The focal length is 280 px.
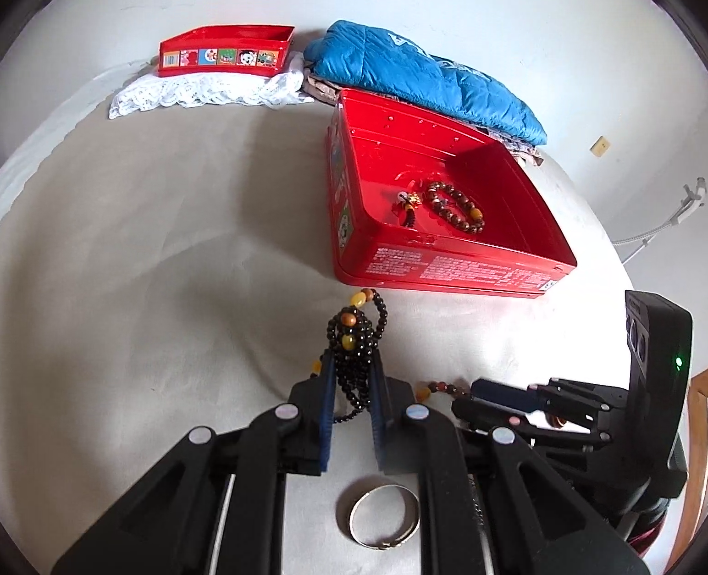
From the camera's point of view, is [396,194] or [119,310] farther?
[396,194]

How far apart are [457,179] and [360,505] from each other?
39.0 cm

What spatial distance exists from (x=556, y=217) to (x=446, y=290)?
0.40 metres

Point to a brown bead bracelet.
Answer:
(456, 212)

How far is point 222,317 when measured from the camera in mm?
171

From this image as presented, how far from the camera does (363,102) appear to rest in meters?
0.29

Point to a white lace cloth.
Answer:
(203, 93)

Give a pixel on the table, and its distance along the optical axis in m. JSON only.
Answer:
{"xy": [144, 274], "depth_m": 0.166}

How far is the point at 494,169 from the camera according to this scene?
0.35 meters

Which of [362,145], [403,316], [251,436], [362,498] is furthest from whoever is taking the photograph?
[362,145]

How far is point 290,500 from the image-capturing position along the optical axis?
0.415 ft

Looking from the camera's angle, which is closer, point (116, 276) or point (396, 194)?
point (116, 276)

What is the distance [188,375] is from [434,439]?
147mm

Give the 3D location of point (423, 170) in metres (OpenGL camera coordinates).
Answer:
(0.091, 0.153, -0.340)

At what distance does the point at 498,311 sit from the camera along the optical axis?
0.819ft

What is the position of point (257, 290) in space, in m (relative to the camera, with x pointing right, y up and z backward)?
(-0.068, -0.002, -0.189)

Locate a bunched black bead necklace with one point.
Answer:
(356, 345)

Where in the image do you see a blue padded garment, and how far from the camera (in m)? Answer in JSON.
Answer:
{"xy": [423, 89], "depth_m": 0.358}

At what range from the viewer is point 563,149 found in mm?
730

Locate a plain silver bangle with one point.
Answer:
(384, 517)

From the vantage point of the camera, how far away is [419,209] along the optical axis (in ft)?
0.96

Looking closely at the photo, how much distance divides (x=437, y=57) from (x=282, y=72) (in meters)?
0.34

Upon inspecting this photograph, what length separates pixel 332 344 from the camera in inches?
4.58
